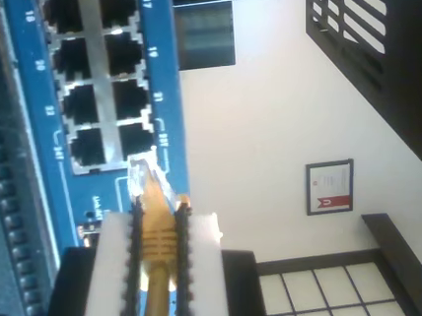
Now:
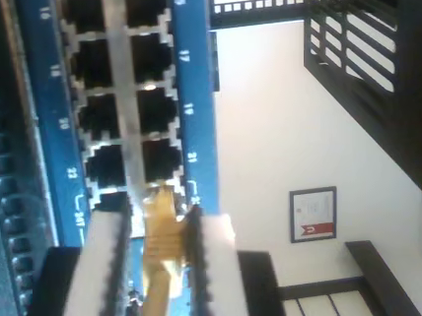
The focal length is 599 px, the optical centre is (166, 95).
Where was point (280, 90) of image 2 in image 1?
[297, 63]
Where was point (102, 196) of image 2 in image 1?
[78, 132]
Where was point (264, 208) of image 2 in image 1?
[280, 180]
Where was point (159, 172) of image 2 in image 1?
[128, 111]
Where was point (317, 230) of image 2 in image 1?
[334, 203]
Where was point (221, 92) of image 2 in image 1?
[237, 64]
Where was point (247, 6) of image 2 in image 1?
out of view
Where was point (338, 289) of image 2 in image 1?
[354, 261]
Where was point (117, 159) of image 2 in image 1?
[90, 98]
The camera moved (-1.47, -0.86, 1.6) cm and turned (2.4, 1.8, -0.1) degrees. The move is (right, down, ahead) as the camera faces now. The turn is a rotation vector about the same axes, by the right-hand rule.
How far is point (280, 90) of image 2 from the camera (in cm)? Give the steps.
In image 1: (297, 63)
Lens distortion: small
Corrected for the turn = (297, 63) rotated by (-2.4, -1.8, 0.1) degrees = (277, 88)
Parallax in x = 277 - 280 = -3 px, too small to triangulate
Depth by eye: about 336.1 cm
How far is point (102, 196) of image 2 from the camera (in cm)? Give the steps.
In image 1: (78, 132)
Lens distortion: small
Corrected for the turn = (78, 132) rotated by (-2.4, -1.8, 0.1) degrees = (58, 157)
Parallax in x = 58 - 102 = -44 px
Pixels from centre = 58 - 166 = -108 px
Depth = (focal length * move right - pixels from centre * move ahead) / parallax = (599 * (-1.47) - (-108) * 1.6) / (-44) = (-880.53 - (-172.8)) / (-44) = -707.73 / (-44) = 16.1 cm
